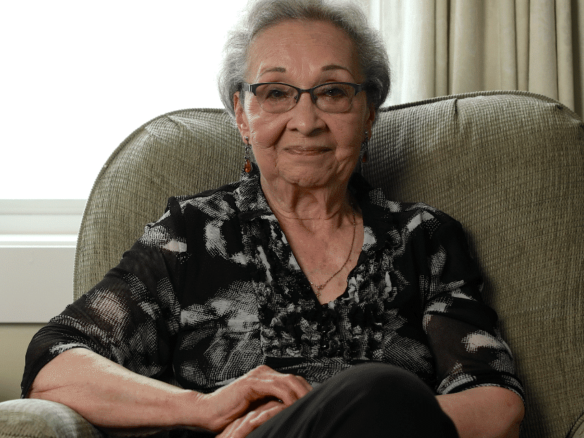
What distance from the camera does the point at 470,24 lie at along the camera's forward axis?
2051mm

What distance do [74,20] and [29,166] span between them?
37cm

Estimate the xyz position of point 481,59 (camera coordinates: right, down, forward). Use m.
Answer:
(0.40, -0.34, 2.12)

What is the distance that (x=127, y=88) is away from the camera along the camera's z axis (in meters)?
2.32

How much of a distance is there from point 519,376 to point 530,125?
1.42ft

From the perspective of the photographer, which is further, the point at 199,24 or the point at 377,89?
the point at 199,24

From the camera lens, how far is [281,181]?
1.63 m

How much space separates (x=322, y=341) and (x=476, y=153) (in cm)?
45

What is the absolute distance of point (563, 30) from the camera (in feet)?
6.75

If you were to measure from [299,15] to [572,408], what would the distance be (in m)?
0.76

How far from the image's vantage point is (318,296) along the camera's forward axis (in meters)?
1.60

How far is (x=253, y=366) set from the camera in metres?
1.54

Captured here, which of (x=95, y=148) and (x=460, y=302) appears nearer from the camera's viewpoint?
(x=460, y=302)

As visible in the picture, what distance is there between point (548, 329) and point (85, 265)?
78cm

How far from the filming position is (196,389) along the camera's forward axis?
1540 mm

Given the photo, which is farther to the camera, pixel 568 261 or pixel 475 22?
pixel 475 22

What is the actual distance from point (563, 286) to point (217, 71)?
0.68 m

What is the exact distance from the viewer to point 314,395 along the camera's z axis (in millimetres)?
1250

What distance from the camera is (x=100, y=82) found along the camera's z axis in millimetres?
2304

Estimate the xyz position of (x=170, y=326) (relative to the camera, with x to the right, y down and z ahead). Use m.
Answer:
(-0.20, 0.17, 1.57)

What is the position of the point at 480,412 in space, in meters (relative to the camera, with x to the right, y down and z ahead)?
(0.27, 0.27, 1.46)
